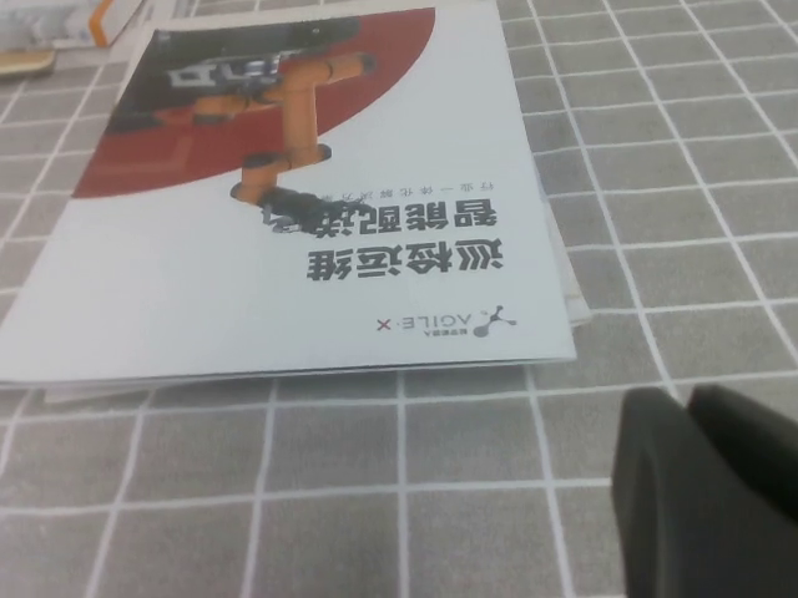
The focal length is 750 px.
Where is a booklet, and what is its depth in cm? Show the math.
Pixel: (288, 249)
Edge pixels: (72, 199), (537, 176)
Apparent size = sqrt((537 - 72)**2 + (199 - 176)**2) = 466 px
Actual size ~ 20.9 cm
Distance from the camera = focal length * actual size / apparent size = 750 * 20.9 / 466 = 33.6 cm
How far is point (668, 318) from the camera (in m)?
0.291
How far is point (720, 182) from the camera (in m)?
0.348
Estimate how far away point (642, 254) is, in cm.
31.8
